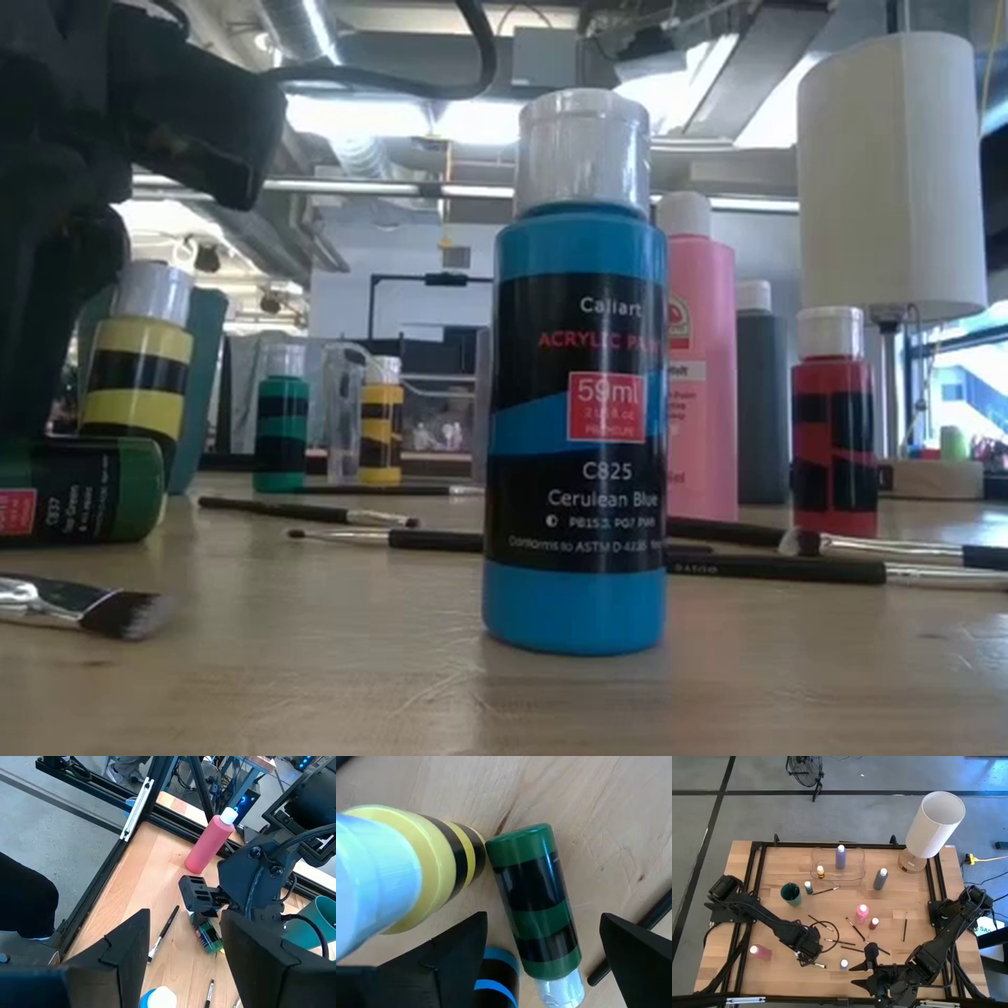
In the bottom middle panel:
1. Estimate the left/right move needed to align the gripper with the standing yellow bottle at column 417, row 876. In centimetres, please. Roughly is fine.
Around 4 cm left.
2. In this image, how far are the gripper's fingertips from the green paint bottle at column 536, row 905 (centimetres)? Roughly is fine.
1 cm from the fingertips.
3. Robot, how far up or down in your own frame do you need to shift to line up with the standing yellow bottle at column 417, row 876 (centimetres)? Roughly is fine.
Offset is 4 cm up.
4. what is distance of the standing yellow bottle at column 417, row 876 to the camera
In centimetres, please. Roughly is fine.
Estimated at 6 cm.
